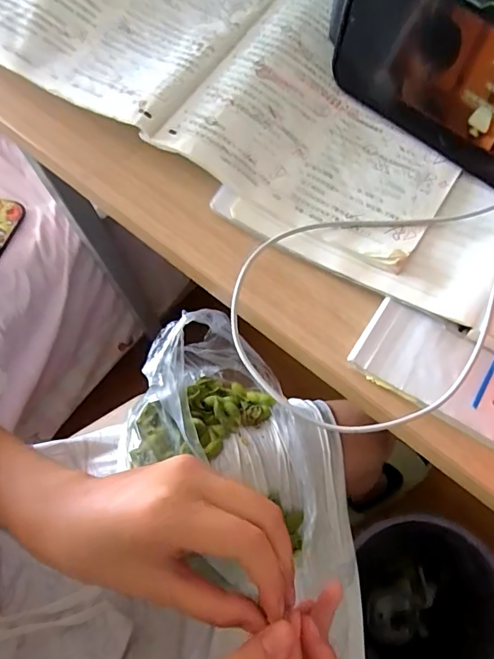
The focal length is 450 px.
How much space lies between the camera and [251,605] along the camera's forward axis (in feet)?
0.66

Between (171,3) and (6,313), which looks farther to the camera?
(6,313)

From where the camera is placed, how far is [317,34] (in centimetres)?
37.6

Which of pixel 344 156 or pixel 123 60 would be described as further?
pixel 123 60

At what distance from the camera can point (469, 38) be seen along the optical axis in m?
0.29

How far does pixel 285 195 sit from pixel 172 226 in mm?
83

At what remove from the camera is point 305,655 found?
0.19m

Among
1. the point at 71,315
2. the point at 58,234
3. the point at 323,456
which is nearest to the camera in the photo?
the point at 323,456

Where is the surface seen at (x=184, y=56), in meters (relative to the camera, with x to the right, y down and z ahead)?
(-0.039, -0.195, 0.372)

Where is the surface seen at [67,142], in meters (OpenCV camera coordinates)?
(-0.127, -0.133, 0.377)

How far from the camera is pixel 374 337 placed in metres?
0.28

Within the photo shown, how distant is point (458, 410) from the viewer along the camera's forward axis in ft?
0.83

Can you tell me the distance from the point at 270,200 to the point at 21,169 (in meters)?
0.54

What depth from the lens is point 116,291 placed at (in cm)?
79.7

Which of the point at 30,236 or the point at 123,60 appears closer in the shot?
the point at 123,60

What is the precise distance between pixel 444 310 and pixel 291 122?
180 millimetres

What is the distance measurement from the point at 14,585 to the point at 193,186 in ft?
1.10

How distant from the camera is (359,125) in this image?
35.1cm

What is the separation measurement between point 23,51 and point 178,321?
22.2 centimetres

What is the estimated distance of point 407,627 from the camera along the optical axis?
0.72m

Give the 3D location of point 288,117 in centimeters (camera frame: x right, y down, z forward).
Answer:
(3.5, -15.0, 35.2)

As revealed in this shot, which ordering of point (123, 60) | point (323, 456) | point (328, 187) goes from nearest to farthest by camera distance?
point (328, 187) → point (123, 60) → point (323, 456)

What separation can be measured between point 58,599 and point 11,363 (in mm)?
394
